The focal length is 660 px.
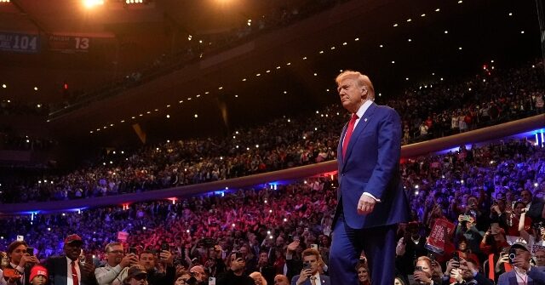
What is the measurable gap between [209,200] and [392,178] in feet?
56.7

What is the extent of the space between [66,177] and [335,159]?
46.8 feet

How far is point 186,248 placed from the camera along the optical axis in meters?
12.8

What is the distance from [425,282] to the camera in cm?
540

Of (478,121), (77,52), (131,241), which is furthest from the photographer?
(77,52)

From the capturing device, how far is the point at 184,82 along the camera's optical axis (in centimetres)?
2527

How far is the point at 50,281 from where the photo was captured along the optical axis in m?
5.27

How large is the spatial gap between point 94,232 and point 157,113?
318 inches

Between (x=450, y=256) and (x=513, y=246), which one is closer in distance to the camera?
(x=513, y=246)

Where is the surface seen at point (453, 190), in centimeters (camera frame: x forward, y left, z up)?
(1152, -317, -85)

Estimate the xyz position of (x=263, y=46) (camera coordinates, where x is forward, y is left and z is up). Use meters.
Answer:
(22.27, 0.30, 3.26)

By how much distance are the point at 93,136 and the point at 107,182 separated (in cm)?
665

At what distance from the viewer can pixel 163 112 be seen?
28438mm

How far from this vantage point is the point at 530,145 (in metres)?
13.0

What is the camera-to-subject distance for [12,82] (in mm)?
31781

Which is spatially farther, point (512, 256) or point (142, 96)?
point (142, 96)

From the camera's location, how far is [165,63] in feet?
84.7

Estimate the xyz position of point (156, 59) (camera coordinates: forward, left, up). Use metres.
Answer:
(28.00, 4.95, 3.51)

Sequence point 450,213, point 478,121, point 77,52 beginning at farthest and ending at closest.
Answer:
point 77,52
point 478,121
point 450,213

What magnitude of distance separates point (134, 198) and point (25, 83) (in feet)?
39.2

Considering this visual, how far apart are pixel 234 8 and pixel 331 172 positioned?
39.6 feet

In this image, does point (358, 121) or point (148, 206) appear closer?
point (358, 121)

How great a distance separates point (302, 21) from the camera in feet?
69.4
